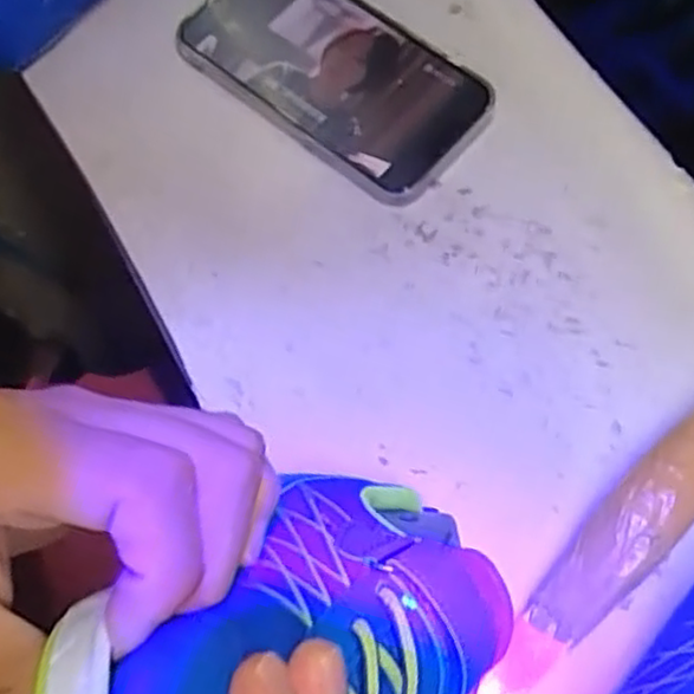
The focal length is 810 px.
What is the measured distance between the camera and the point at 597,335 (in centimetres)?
36.1

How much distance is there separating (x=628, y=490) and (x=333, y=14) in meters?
0.285

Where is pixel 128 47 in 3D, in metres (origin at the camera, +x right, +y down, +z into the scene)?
(-0.117, -0.161, 0.458)

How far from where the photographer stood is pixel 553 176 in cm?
39.8

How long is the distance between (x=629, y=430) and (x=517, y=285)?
0.085 metres

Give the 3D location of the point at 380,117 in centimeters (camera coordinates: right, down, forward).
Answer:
(1.7, -11.3, 40.8)

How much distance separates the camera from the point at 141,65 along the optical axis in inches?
17.71

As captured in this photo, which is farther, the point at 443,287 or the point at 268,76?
the point at 268,76

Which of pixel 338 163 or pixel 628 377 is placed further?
pixel 338 163

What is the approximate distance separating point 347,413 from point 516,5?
238 mm

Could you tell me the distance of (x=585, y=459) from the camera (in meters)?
0.345

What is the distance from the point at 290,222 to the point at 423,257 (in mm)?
67

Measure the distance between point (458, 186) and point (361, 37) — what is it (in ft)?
0.315

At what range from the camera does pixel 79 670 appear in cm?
18.3

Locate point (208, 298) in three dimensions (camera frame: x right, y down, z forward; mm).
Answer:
(-66, -23, 399)

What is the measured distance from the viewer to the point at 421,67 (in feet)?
1.360

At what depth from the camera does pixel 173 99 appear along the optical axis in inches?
17.25

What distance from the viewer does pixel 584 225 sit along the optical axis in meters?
0.380

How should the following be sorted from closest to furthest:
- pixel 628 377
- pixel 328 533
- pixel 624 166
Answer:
pixel 328 533 → pixel 628 377 → pixel 624 166

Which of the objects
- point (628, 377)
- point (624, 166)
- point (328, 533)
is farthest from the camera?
point (624, 166)

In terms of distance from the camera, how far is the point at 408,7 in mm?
445

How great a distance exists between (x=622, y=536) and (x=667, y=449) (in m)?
0.042
